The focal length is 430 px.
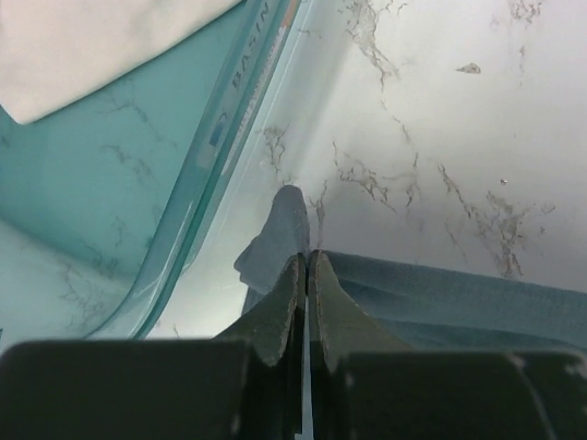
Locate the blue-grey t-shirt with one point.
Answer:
(279, 228)

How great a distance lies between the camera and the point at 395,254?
0.229m

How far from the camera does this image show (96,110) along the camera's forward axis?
0.902 ft

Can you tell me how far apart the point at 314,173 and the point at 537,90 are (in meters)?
0.124

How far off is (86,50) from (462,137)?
0.739 ft

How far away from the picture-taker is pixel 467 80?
0.725ft

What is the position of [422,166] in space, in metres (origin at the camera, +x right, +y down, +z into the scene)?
(0.069, -0.029, 0.226)

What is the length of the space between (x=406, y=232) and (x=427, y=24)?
0.374 feet

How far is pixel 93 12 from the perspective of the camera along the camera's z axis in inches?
10.00

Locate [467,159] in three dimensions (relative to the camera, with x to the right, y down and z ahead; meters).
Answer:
(0.092, -0.032, 0.220)

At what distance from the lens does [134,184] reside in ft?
0.878

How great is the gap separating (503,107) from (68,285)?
28.0 centimetres

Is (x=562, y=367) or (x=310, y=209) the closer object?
(x=562, y=367)

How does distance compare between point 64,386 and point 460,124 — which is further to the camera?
point 460,124

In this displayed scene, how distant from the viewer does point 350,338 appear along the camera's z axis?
80mm

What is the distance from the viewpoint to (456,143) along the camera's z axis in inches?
8.73

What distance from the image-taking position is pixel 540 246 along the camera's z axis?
21.0 centimetres

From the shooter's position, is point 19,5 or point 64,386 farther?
point 19,5
